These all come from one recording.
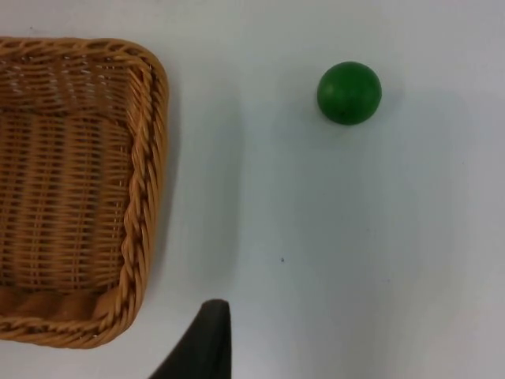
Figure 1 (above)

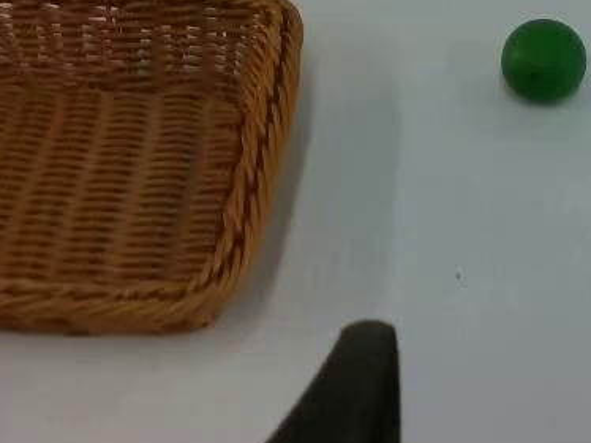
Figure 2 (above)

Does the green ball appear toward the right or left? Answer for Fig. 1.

right

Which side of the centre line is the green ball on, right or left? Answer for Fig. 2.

right

